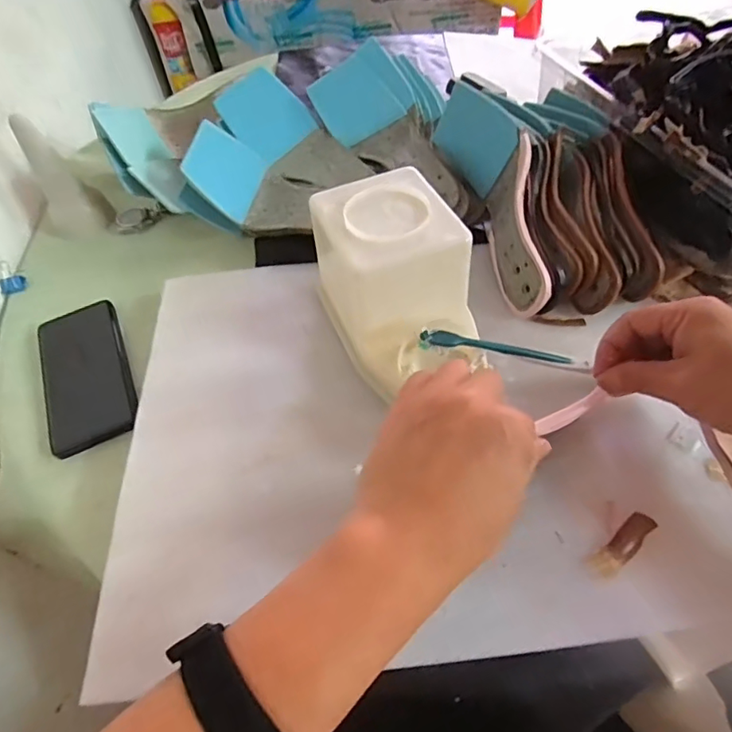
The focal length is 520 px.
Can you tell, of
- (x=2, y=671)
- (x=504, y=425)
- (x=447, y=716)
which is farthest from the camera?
(x=2, y=671)

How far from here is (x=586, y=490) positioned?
1.198 ft

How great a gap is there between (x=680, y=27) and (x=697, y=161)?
0.554 feet

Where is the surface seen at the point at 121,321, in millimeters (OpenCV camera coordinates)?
(-249, -46, 530)

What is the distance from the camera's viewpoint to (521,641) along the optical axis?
0.32m

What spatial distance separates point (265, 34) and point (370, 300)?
0.88 meters

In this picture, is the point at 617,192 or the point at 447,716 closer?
the point at 447,716

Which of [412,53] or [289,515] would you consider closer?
[289,515]

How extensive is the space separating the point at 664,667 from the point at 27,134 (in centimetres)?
72.6

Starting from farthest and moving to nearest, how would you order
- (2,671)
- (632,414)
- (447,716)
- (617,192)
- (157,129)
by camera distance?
(157,129) → (2,671) → (617,192) → (632,414) → (447,716)

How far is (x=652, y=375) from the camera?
349 mm

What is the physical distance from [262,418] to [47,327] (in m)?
0.27

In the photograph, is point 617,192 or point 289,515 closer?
point 289,515

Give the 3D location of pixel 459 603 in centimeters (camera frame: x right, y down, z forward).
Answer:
(6.0, 15.2, 33.3)

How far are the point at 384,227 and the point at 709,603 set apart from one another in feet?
1.08

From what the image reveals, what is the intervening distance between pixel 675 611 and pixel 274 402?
12.45 inches

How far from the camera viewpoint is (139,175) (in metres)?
0.55

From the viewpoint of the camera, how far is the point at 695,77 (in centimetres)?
48.3

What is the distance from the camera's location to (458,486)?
0.26 m

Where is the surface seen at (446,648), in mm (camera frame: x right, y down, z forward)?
(50, 174, 321)

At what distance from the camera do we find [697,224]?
527 mm

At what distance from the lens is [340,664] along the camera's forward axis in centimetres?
22.3

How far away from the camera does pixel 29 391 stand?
1.594 feet
